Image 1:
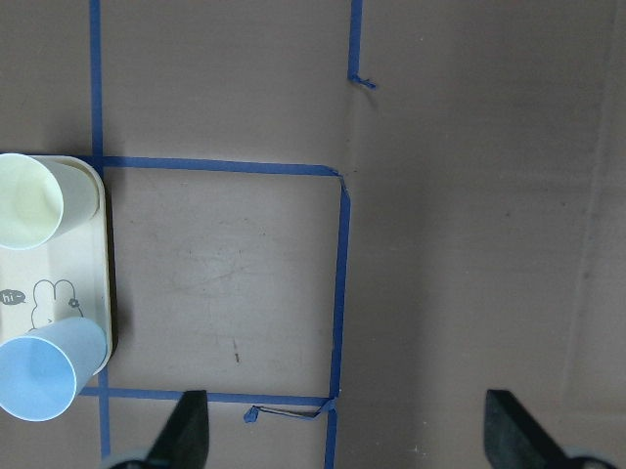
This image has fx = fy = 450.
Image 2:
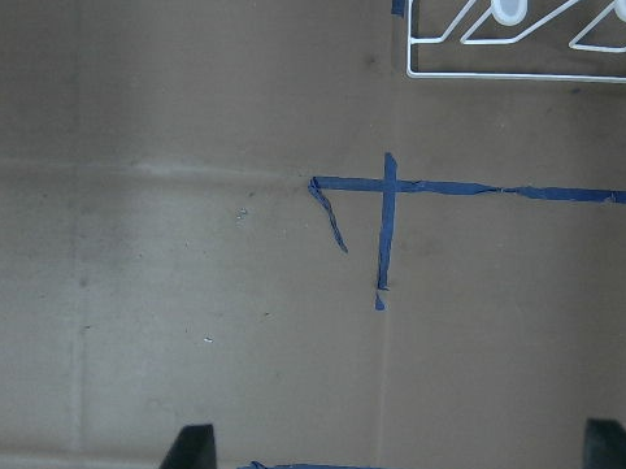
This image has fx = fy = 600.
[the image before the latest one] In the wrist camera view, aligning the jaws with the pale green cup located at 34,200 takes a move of 28.9 centimetres left and 6.0 centimetres up.
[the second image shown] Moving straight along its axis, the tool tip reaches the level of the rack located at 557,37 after 33.7 centimetres.
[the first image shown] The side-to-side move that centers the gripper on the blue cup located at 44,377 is 27.3 centimetres left.
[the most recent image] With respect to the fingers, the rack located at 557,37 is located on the right.
